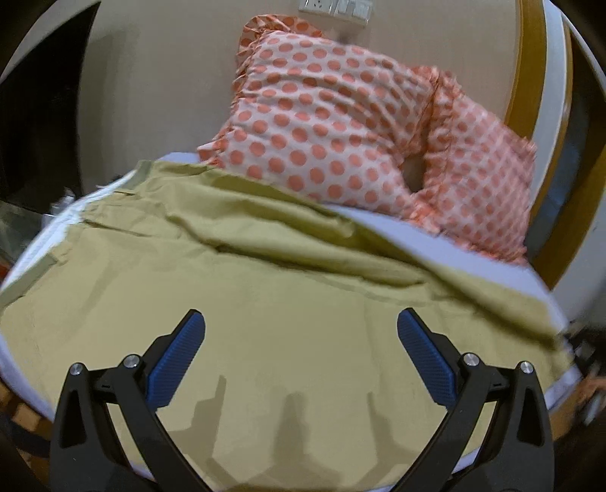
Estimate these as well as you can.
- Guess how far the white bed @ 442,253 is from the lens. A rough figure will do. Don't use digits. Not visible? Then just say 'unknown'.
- Thirty-nine centimetres.
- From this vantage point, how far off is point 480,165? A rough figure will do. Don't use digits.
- Forty centimetres.
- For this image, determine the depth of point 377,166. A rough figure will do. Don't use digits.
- Forty-three centimetres.
